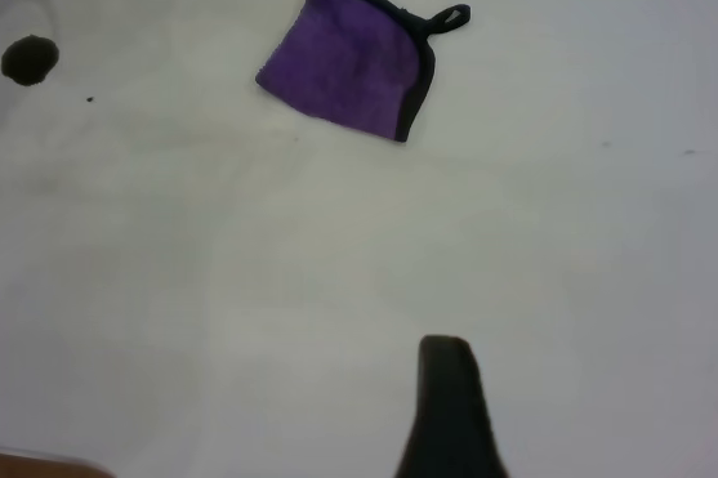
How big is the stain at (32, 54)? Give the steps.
Physical size ≈ 4.1 cm
Edges: (13, 80), (44, 39)
Size in pixels = √((44 - 13)² + (80 - 39)²) = 51 px
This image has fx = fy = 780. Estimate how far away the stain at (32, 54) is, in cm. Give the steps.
Depth = focal length · physical size / size in pixels = 780 · 4.1 / 51 = 62.7 cm
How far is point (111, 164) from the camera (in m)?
0.545
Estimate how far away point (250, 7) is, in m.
0.621
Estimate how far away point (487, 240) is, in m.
0.524
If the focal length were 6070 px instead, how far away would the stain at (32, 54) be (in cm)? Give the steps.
Depth = focal length · physical size / size in pixels = 6070 · 4.1 / 51 = 488.0 cm
